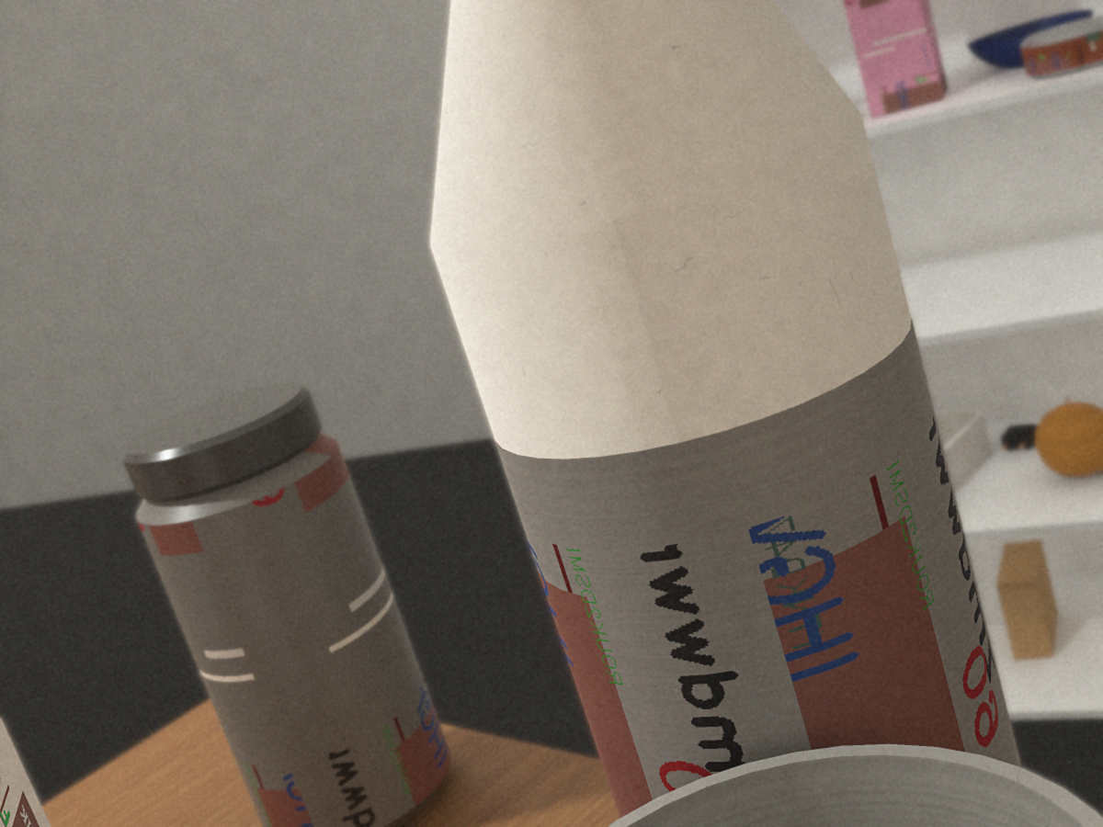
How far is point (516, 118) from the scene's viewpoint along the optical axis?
22.1cm

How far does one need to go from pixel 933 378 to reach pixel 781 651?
1538 mm

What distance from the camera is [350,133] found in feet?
9.69

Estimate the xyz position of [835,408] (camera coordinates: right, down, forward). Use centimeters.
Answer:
(4.4, -0.1, 22.6)

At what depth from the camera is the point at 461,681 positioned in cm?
198.5

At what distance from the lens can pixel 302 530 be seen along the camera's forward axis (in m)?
0.41

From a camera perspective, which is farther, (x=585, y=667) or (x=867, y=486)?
(x=585, y=667)

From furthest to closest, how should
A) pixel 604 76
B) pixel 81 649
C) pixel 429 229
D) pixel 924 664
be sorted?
pixel 429 229 > pixel 81 649 > pixel 924 664 > pixel 604 76

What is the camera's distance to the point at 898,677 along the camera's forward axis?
238 mm

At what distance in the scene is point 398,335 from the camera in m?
3.09

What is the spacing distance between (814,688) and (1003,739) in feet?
0.15

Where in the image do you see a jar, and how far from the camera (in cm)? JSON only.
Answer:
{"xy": [288, 610], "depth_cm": 41.4}

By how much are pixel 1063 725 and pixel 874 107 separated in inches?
25.27

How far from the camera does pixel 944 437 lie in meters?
1.65

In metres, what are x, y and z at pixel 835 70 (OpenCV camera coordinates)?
(0.318, -0.383, 1.626)

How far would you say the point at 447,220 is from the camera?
235 millimetres

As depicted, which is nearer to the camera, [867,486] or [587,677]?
[867,486]

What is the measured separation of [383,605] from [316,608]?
0.03 meters
